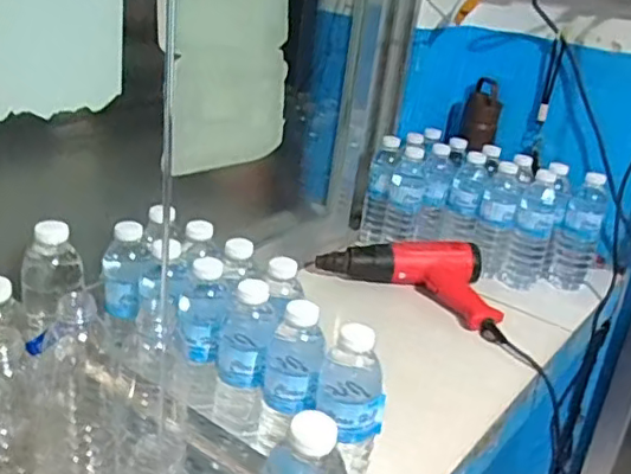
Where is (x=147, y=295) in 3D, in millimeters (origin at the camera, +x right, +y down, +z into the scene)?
(-187, 65, 760)

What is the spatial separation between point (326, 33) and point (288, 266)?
0.705m

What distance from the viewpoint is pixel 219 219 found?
4.203 feet

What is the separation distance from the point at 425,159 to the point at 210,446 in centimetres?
66.4

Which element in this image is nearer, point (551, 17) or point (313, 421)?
point (313, 421)

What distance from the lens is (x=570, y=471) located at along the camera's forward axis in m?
1.440

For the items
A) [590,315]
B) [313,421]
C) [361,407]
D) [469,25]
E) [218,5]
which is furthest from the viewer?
[469,25]

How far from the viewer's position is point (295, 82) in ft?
4.597

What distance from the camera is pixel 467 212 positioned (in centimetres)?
117.6

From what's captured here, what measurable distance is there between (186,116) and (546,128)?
2.361ft

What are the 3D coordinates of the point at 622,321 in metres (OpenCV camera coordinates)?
(0.577, 0.159, 1.317)

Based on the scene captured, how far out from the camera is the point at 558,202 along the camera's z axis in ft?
3.809

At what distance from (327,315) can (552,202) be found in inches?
16.73

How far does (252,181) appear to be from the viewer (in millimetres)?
1306

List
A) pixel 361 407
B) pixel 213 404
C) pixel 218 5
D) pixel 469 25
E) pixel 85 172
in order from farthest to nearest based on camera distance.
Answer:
1. pixel 469 25
2. pixel 85 172
3. pixel 218 5
4. pixel 213 404
5. pixel 361 407

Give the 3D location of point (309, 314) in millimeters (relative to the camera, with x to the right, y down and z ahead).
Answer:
(-6, 73, 649)

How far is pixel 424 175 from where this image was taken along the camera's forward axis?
121.1 centimetres

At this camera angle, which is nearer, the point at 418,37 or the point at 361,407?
the point at 361,407

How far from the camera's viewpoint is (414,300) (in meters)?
1.100

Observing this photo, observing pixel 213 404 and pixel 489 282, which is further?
pixel 489 282

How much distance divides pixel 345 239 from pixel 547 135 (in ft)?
1.375

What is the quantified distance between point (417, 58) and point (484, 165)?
0.240m

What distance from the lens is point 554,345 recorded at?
1114 millimetres
